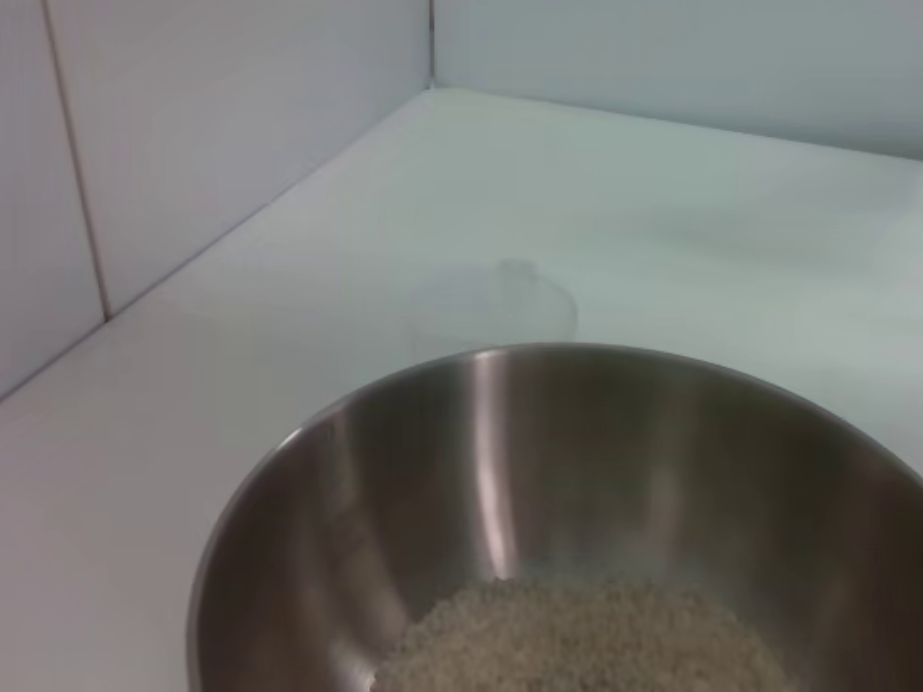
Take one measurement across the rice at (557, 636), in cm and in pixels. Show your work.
True size ≈ 12.3 cm
Edges: (404, 636), (754, 636)
Size in the image = 754 - 404 = 350 px
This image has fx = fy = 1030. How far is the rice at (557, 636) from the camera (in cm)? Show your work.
Depth = focal length · true size / size in the image = 1030 · 12.3 / 350 = 36.2 cm
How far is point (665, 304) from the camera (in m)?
0.571
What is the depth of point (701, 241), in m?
0.636
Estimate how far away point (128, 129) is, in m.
0.519
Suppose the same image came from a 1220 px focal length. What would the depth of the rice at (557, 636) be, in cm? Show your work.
Depth = focal length · true size / size in the image = 1220 · 12.3 / 350 = 42.9 cm
